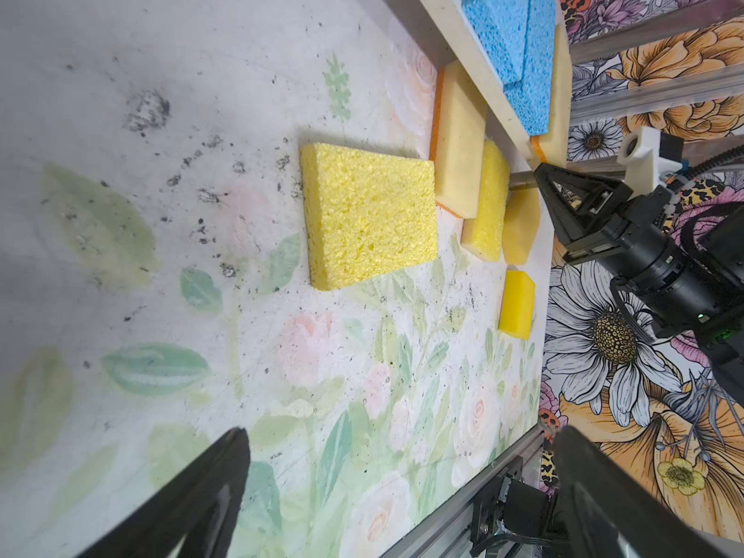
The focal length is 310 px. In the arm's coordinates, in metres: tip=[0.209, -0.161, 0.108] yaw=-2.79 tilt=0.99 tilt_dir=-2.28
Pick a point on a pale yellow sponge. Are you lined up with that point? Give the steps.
Pale yellow sponge: pixel (366, 192)
Where the gripper would land, going straight down: (236, 374)
Error right in the image ≈ 0.074 m
Error up in the image ≈ 0.091 m
Image right, in the arm's axes = (cos(yaw), sin(yaw)) = (cos(-2.79), sin(-2.79)) = (-0.939, -0.344)
Image up, in the arm's axes = (-sin(yaw), cos(yaw)) = (0.344, -0.939)
Move = error right × image right + error up × image up = 0.074 × (-0.939, -0.344) + 0.091 × (0.344, -0.939) = (-0.038, -0.111) m
Goal = tip + move = (0.209, -0.161) + (-0.038, -0.111) = (0.171, -0.272) m
Distance to move = √((-0.038)² + (-0.111)²) = 0.117 m
Lined up (within 0.02 m)? 0.117 ≥ 0.02, so no
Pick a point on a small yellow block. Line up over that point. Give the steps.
Small yellow block: pixel (518, 301)
Where the gripper would land, going straight down: (236, 374)
Error right in the image ≈ 0.385 m
Error up in the image ≈ -0.008 m (measured parallel to the ground, though from here the point appears above the landing spot)
Image right, in the arm's axes = (cos(yaw), sin(yaw)) = (cos(-2.79), sin(-2.79)) = (-0.939, -0.344)
Image up, in the arm's axes = (-sin(yaw), cos(yaw)) = (0.344, -0.939)
Move = error right × image right + error up × image up = 0.385 × (-0.939, -0.344) + (-0.008) × (0.344, -0.939) = (-0.364, -0.125) m
Goal = tip + move = (0.209, -0.161) + (-0.364, -0.125) = (-0.155, -0.286) m
Distance to move = √((-0.364)² + (-0.125)²) = 0.385 m
Lined up already (within 0.02 m)? 0.385 ≥ 0.02, so no
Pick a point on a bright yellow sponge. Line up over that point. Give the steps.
Bright yellow sponge: pixel (481, 233)
Where the gripper would land, going straight down: (236, 374)
Error right in the image ≈ 0.249 m
Error up in the image ≈ 0.076 m
Image right, in the arm's axes = (cos(yaw), sin(yaw)) = (cos(-2.79), sin(-2.79)) = (-0.939, -0.344)
Image up, in the arm's axes = (-sin(yaw), cos(yaw)) = (0.344, -0.939)
Move = error right × image right + error up × image up = 0.249 × (-0.939, -0.344) + 0.076 × (0.344, -0.939) = (-0.208, -0.157) m
Goal = tip + move = (0.209, -0.161) + (-0.208, -0.157) = (0.001, -0.318) m
Distance to move = √((-0.208)² + (-0.157)²) = 0.261 m
Lined up already (within 0.02 m)? 0.261 ≥ 0.02, so no
